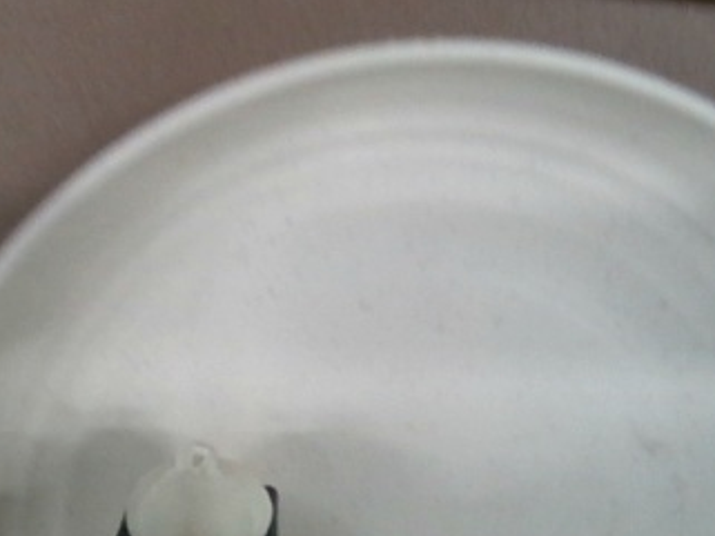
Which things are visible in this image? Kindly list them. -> A pale round plate-like dish, a brownish surface, and a whitish rounded piece with dark edges are visible.
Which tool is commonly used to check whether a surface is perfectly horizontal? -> A spirit level
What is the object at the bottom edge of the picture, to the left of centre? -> It is a whitish, rounded piece with a small tab on top and dark edges, possibly the tip of the gripper.
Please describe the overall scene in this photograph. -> The photograph is a slightly blurry close view of a pale, round, rimmed object resembling a plate or shallow dish, set against a brownish surface. Its interior appears empty apart from soft shadows. A whitish, rounded piece with a small tab and dark edges projects into view at the bottom, and it may be part of the gripper.
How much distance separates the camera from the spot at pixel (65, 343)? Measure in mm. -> 155 mm
